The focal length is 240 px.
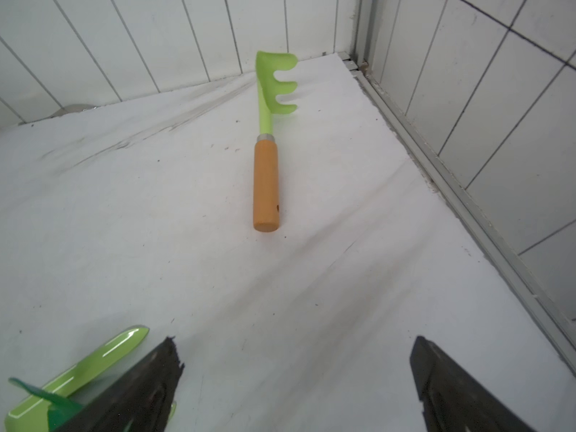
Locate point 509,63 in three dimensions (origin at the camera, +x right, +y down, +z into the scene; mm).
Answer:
(208, -133, 216)

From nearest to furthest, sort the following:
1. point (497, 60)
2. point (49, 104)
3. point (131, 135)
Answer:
point (497, 60), point (131, 135), point (49, 104)

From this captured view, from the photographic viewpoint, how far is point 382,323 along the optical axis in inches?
6.74

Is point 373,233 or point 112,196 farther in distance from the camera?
point 112,196

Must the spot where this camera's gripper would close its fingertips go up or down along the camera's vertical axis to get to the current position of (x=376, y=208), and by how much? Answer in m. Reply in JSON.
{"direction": "up", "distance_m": 0.057}

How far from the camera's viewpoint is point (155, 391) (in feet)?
0.264

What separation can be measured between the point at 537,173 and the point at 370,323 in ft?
0.673

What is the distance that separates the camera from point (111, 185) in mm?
264

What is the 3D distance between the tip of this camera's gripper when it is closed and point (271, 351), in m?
0.083

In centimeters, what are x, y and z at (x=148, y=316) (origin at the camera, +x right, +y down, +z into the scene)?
(-10.5, 7.1, 18.8)

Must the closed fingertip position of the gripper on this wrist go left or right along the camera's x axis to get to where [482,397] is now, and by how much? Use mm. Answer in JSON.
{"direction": "right", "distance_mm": 50}

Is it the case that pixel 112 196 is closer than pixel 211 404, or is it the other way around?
pixel 211 404

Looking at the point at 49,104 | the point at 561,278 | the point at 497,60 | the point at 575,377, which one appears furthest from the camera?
the point at 49,104

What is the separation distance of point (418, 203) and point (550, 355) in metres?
0.133

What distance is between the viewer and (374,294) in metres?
0.182

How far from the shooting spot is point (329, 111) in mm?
305

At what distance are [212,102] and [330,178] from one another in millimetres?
203

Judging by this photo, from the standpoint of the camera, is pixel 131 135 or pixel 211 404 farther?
pixel 131 135

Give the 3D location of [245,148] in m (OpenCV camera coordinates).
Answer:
(-0.048, -0.071, 0.277)

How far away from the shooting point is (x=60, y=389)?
16.5cm

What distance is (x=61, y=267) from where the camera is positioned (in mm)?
217

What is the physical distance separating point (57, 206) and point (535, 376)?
421 mm

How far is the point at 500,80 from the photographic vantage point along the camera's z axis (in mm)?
227

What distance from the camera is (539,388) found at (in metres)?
0.146

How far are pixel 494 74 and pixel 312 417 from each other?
323 millimetres

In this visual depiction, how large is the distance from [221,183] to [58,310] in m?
0.158

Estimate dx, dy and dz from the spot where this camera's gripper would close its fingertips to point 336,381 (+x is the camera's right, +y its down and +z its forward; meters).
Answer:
(0.026, 0.050, 0.061)
